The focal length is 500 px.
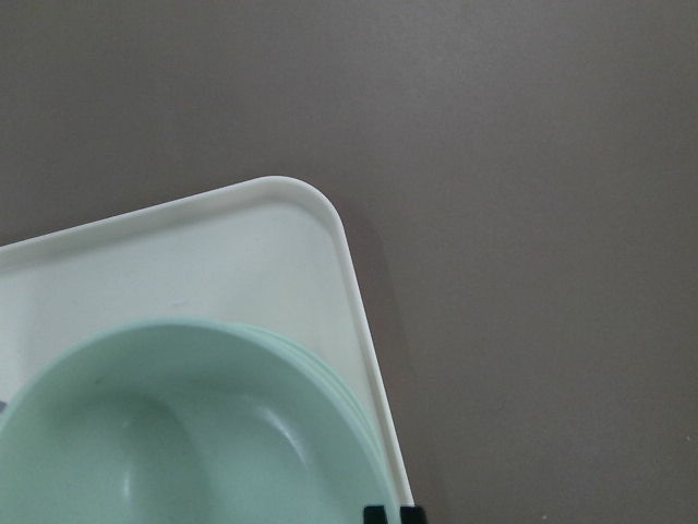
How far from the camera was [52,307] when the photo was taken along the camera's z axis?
0.26 metres

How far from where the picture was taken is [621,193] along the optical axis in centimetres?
25.1

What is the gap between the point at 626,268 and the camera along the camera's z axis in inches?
9.77

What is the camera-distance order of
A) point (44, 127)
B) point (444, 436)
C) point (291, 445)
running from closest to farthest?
1. point (291, 445)
2. point (444, 436)
3. point (44, 127)

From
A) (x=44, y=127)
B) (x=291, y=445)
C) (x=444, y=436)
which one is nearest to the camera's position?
(x=291, y=445)

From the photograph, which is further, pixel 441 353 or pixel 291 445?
pixel 441 353

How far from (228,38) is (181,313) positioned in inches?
5.77

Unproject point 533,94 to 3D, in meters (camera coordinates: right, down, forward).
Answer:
(0.093, -0.084, 0.257)

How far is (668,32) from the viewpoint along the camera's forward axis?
10.04 inches

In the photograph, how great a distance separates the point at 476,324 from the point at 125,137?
0.21 meters

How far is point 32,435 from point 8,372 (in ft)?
0.27

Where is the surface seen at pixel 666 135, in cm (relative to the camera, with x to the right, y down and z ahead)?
(15.8, -6.2, 25.1)

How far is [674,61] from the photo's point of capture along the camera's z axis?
0.833ft

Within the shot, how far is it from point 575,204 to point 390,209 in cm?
9.2

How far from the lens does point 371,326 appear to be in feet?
0.83

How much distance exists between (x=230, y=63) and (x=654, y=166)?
0.731 feet

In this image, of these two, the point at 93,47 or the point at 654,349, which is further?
the point at 93,47

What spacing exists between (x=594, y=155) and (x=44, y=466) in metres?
0.28

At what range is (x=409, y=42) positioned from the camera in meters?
0.26

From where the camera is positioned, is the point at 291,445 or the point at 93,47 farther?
the point at 93,47

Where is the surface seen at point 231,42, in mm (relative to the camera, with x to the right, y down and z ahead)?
(-63, -116, 267)

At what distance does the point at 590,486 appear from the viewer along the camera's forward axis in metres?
0.24

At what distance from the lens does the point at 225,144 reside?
0.26 m
